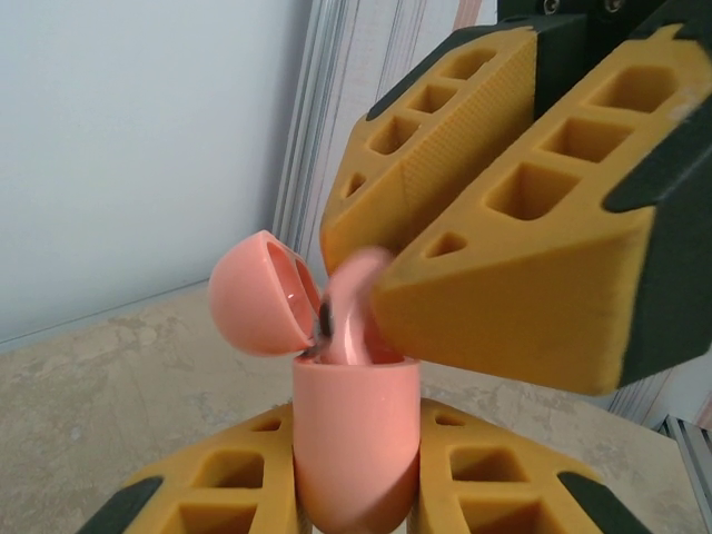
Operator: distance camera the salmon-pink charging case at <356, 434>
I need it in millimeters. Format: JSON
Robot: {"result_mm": 62}
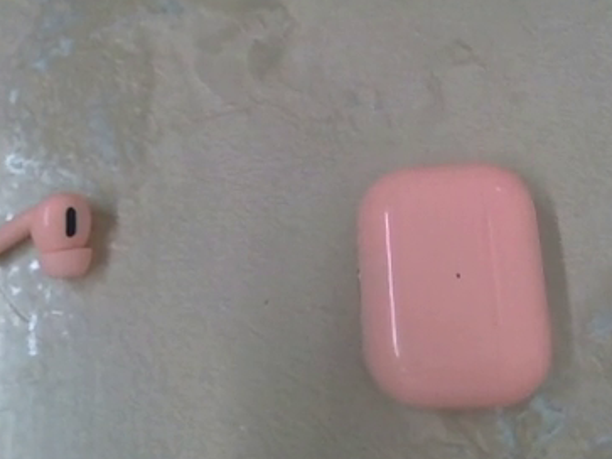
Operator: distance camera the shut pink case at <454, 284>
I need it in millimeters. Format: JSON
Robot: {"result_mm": 156}
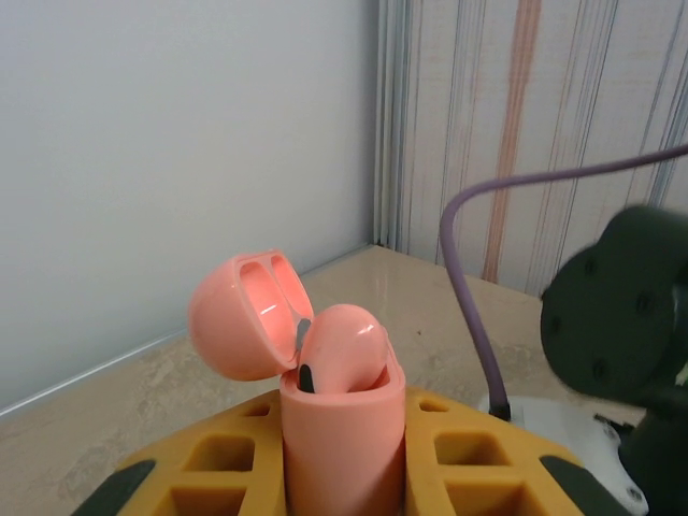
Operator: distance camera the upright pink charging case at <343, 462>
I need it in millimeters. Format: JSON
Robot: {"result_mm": 62}
